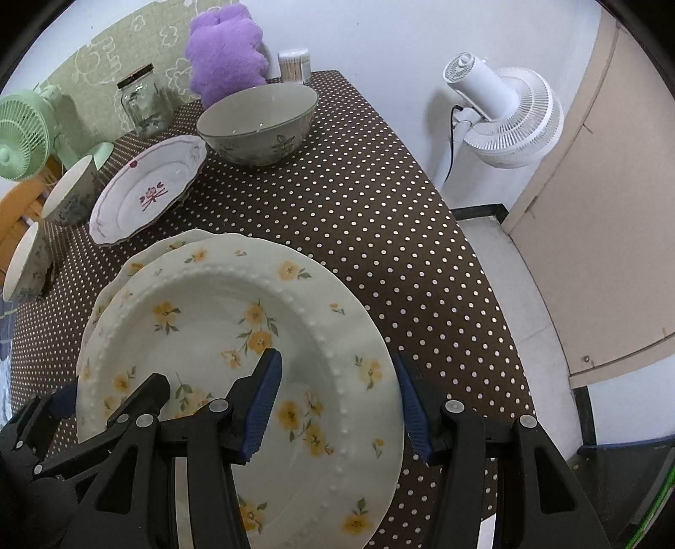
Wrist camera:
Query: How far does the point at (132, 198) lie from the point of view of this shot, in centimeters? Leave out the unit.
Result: 24.1
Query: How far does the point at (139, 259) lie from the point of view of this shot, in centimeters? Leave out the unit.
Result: 16.7
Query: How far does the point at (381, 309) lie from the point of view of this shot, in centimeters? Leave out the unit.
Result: 18.3
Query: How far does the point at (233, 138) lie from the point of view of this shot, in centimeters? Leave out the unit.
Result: 17.6
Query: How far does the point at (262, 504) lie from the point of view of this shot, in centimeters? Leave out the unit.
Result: 8.9
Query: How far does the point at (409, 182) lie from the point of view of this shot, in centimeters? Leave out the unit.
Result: 23.9
